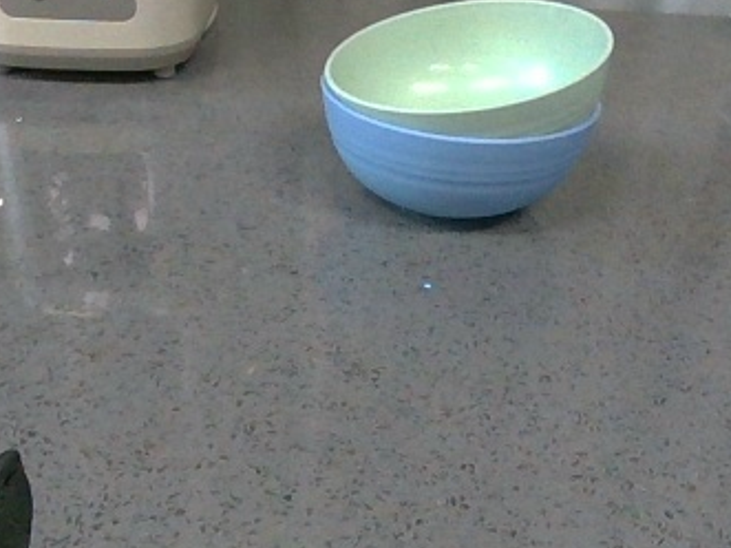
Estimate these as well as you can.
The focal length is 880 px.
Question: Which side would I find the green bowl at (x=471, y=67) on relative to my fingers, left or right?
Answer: Right.

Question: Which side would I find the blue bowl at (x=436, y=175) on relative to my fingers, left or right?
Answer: Right.

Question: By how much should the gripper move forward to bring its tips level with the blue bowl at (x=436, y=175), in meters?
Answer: 0.291 m.

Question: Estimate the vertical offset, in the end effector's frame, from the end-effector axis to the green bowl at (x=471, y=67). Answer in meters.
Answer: Down by 0.060 m.

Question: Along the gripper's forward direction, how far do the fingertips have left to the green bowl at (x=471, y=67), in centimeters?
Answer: 39.9 cm.

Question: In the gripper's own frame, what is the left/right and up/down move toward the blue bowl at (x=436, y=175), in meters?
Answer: Right by 0.049 m, down by 0.079 m.

